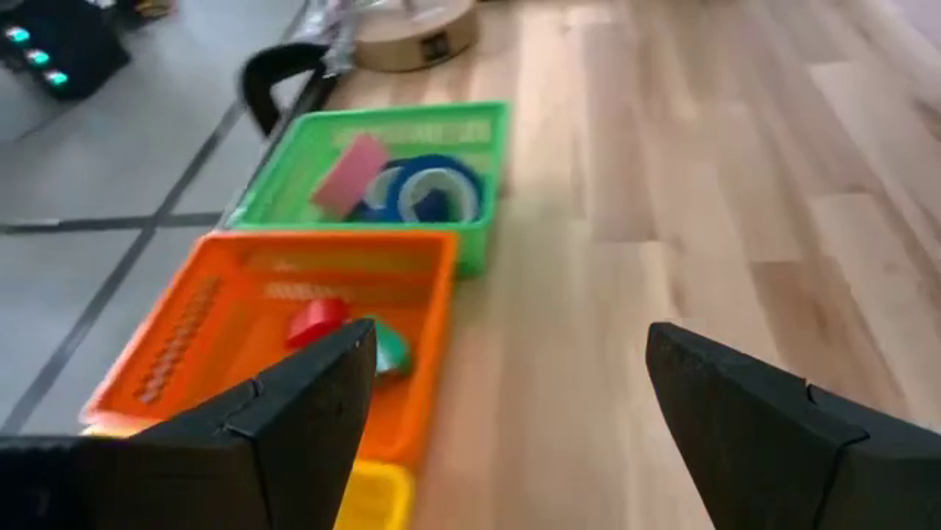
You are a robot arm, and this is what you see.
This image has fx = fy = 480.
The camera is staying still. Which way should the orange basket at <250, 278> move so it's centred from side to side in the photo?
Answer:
right
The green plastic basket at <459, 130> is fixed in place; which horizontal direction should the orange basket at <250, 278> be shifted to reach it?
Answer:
right
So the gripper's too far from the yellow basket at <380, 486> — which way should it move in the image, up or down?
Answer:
down
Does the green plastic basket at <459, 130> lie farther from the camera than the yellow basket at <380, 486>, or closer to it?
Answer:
farther
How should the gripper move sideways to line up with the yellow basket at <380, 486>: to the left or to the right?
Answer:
left
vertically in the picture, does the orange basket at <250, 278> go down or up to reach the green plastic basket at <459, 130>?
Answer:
up
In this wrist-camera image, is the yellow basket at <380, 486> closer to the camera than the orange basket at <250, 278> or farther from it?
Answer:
closer
